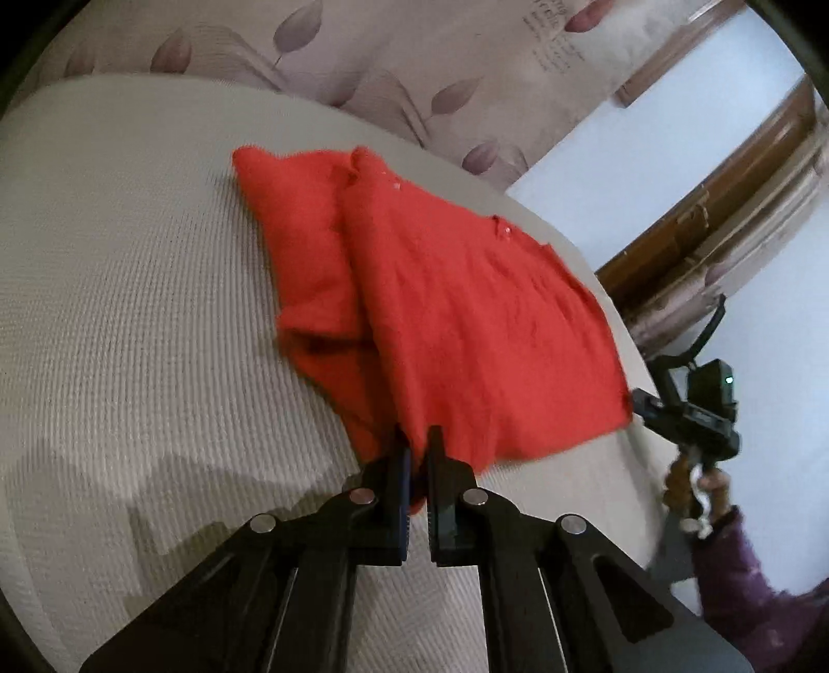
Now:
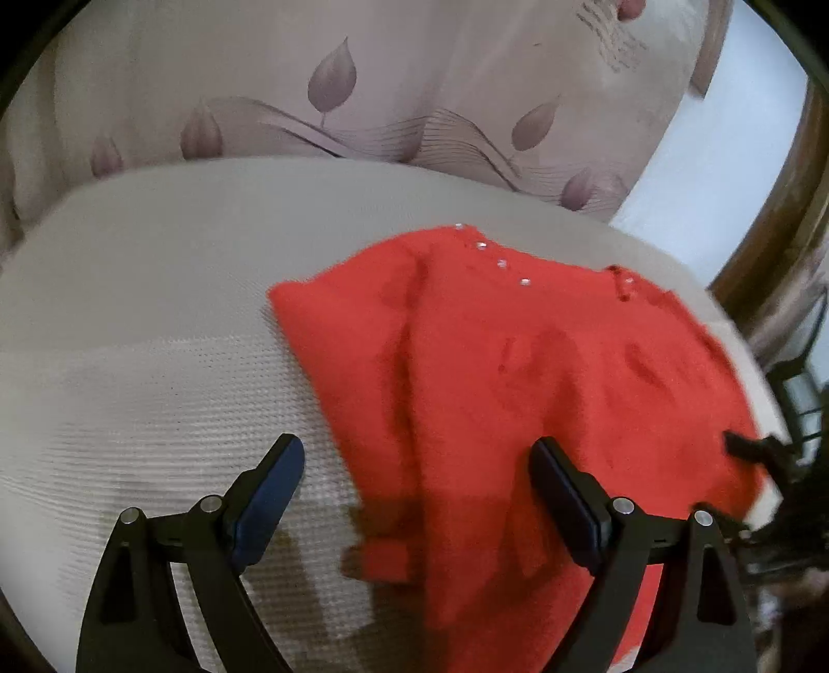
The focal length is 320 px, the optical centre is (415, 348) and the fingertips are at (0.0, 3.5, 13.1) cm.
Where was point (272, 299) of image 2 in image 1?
[234, 158]
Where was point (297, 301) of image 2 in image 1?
[255, 162]
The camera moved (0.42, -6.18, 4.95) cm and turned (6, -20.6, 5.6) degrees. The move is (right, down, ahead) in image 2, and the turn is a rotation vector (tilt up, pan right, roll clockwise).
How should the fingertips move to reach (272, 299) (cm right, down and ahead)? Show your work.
In image 1: (234, 158)
Lens distortion: too large to triangulate
Depth ≈ 14.7 cm
Right of the camera ≈ -7.1 cm
Down from the camera ≈ -2.5 cm
From the fingertips = (right, down, depth) − fingertips = (-7.1, -2.5, 14.7) − (0.0, 3.5, 13.1) = (-7.1, -6.0, 1.6) cm
Would closing now pinch that exact spot? no
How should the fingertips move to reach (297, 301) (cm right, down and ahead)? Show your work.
In image 1: (255, 162)
Lens distortion: too large to triangulate
Depth ≈ 14.7 cm
Right of the camera ≈ -5.8 cm
Down from the camera ≈ -2.3 cm
From the fingertips = (right, down, depth) − fingertips = (-5.8, -2.3, 14.7) − (0.0, 3.5, 13.1) = (-5.8, -5.8, 1.6) cm
Would closing now pinch that exact spot? no
